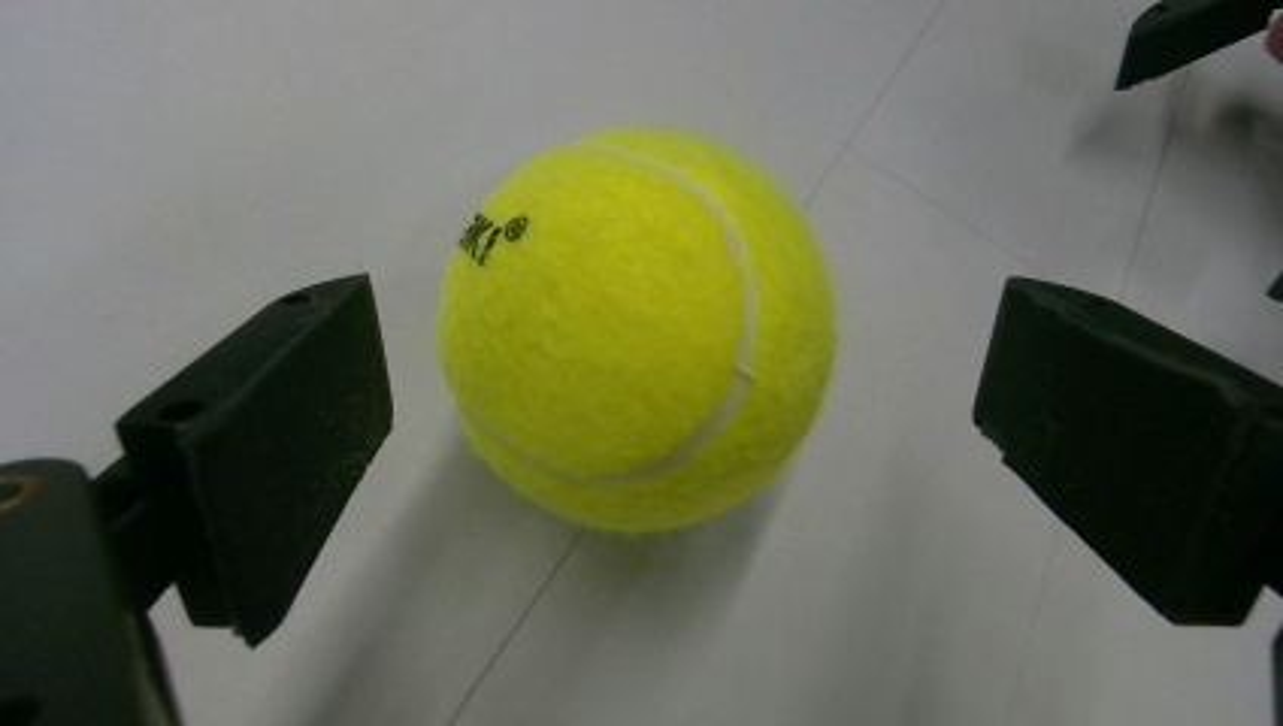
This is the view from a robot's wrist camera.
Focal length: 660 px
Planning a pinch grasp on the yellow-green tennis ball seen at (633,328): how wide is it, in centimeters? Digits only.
5.7
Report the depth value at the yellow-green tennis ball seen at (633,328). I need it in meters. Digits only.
0.082
